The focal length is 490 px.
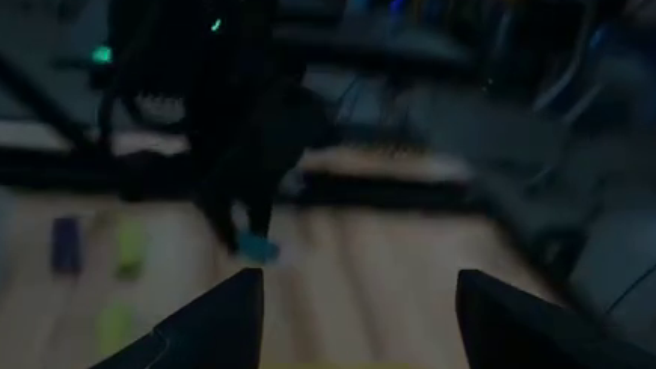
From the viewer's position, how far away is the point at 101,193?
582mm

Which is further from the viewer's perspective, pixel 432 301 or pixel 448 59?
pixel 448 59

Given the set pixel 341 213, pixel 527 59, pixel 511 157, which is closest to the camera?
pixel 341 213

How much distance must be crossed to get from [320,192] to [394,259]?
14.6 cm

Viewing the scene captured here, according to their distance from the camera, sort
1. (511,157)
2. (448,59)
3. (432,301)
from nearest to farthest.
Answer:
(432,301)
(448,59)
(511,157)

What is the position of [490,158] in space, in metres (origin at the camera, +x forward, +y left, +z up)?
(3.242, -1.063, 0.165)

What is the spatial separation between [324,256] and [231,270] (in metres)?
0.111

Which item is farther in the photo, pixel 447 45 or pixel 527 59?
pixel 527 59

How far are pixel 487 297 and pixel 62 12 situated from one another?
467.2cm

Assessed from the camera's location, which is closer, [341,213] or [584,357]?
[584,357]

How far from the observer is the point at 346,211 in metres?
0.660

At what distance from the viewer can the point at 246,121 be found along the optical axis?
1.052 feet

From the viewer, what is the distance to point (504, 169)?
125.08 inches

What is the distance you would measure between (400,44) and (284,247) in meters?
0.580

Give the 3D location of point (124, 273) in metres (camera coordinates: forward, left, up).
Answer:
(0.470, 0.199, -0.087)

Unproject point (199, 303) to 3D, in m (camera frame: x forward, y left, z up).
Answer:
(0.084, 0.022, -0.021)

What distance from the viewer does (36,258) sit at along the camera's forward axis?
466mm

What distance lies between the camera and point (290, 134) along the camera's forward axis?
1.108 ft

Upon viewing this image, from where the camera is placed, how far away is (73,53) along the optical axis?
31.69 inches

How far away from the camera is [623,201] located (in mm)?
3107

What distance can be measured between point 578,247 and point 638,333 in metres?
1.620

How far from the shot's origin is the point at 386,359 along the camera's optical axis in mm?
441

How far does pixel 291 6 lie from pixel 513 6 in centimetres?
370.8
